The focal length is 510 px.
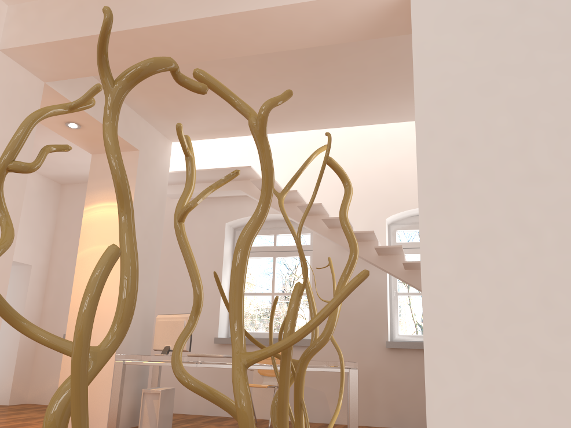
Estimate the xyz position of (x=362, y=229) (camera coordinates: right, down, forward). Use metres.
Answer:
(1.04, 0.21, 6.87)

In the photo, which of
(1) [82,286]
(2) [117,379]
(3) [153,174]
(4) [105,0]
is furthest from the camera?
(3) [153,174]

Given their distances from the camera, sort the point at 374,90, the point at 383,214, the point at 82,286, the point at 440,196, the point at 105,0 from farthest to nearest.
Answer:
1. the point at 383,214
2. the point at 82,286
3. the point at 374,90
4. the point at 105,0
5. the point at 440,196

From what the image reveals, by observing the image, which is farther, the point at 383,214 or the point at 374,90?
the point at 383,214

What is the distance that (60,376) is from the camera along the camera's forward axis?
5357 millimetres

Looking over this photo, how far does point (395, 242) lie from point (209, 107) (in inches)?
124

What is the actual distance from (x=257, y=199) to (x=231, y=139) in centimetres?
155

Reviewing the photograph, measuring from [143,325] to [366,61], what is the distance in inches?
146

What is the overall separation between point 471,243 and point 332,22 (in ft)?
11.5

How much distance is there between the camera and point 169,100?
5.53m

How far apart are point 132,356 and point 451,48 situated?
4.93m

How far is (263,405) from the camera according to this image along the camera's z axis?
21.7ft

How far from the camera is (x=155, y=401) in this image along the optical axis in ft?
17.1

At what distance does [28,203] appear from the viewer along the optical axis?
305 inches

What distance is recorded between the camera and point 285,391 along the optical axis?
1.75ft

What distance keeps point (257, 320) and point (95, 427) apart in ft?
13.9

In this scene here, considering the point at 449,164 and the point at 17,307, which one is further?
the point at 17,307

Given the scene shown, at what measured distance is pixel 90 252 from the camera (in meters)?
5.67

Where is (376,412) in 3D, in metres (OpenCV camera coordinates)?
(1.10, 2.41, 6.21)

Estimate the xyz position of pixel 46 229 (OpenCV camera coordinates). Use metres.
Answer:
(-3.75, 0.25, 8.07)

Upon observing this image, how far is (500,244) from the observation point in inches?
10.8

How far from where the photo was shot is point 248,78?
504cm

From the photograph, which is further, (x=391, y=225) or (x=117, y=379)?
(x=391, y=225)
